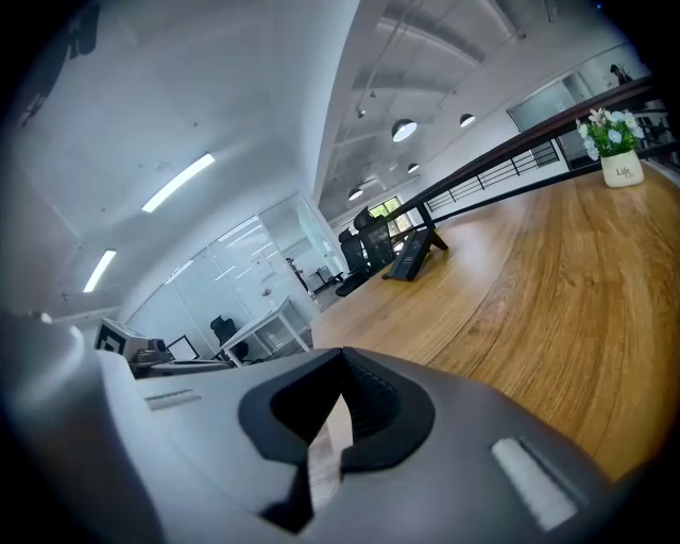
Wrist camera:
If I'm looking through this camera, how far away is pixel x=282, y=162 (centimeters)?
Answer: 266.2 cm
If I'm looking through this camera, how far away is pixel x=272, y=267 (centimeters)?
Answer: 278.4 cm
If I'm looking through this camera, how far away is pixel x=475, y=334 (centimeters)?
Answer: 17.0 cm
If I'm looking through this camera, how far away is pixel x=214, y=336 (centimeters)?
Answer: 253.2 cm
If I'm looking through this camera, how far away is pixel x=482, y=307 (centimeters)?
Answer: 19.7 cm
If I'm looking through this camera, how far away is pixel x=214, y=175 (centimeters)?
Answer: 196.9 cm
